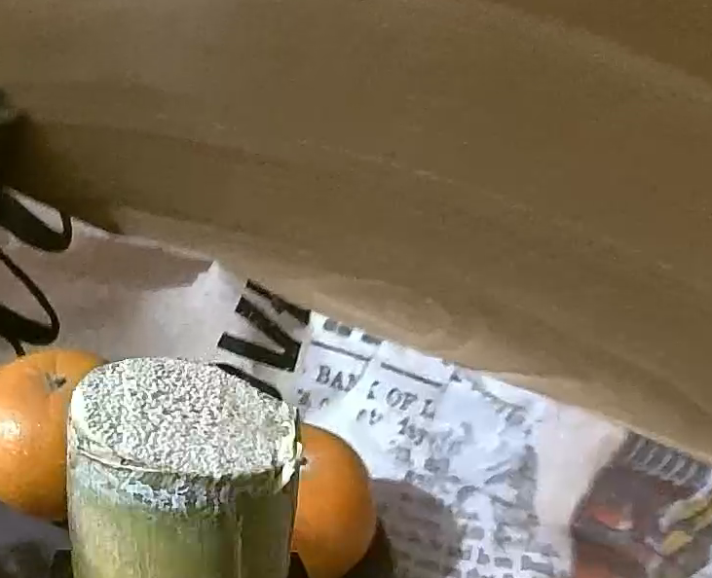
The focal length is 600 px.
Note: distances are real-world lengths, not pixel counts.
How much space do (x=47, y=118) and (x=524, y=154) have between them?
0.233 meters

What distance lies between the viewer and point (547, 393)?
289 millimetres

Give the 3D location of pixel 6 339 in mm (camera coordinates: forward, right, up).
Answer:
(241, -158, -19)

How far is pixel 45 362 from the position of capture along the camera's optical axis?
0.638ft

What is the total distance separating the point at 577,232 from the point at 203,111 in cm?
17.3

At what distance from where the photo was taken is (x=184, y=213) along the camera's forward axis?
0.961 feet

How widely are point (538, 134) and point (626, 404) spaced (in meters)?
0.136

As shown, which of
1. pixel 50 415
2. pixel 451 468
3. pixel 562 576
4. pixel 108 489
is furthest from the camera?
pixel 451 468

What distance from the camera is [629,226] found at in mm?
243

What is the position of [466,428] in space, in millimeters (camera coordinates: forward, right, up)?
(290, 56, -66)

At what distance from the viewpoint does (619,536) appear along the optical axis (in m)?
0.269

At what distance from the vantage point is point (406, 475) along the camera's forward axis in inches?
10.82

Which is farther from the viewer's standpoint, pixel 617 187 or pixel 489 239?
pixel 489 239

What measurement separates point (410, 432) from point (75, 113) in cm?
23.2

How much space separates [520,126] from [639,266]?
7.9 centimetres

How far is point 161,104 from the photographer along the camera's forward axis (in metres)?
0.267

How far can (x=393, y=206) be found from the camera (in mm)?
269

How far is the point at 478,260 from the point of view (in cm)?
27.0

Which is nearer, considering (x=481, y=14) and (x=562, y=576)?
(x=481, y=14)

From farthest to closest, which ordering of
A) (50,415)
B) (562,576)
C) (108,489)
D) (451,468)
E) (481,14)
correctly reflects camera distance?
(451,468), (562,576), (481,14), (50,415), (108,489)

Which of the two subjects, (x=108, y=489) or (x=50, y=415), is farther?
(x=50, y=415)

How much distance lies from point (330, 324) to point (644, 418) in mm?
170

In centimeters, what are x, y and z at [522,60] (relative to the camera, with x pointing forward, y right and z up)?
(22.5, 7.1, 9.2)
